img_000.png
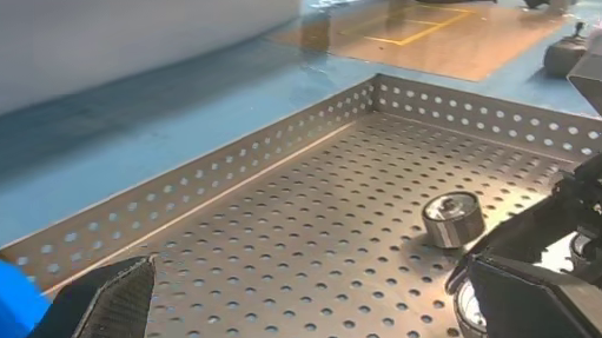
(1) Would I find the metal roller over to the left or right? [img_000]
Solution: right
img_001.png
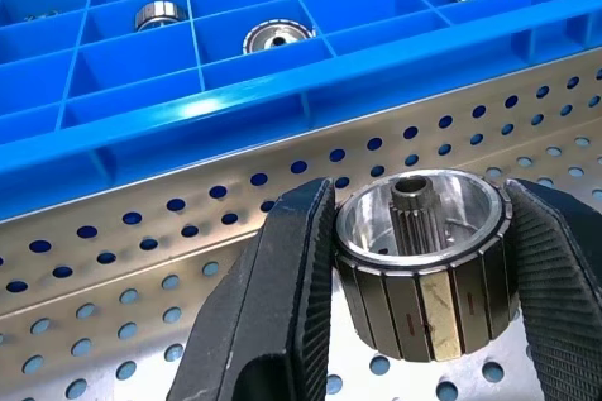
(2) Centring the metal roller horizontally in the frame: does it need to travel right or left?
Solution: left
